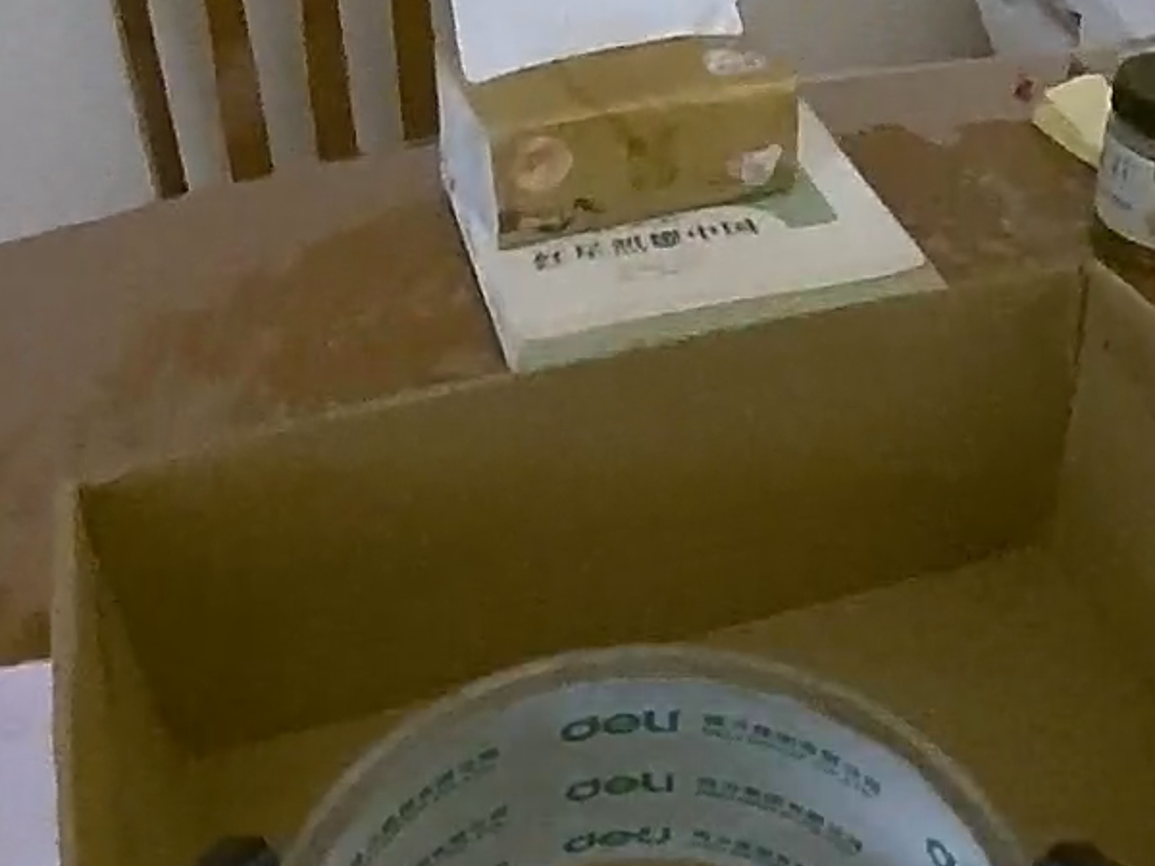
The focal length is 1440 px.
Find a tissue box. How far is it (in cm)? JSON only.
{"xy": [661, 127], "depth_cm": 55.5}
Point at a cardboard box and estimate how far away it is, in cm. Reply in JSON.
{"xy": [1003, 509], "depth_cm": 44.0}
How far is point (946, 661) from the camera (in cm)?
42.2
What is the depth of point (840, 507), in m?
0.417
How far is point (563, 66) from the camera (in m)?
0.563
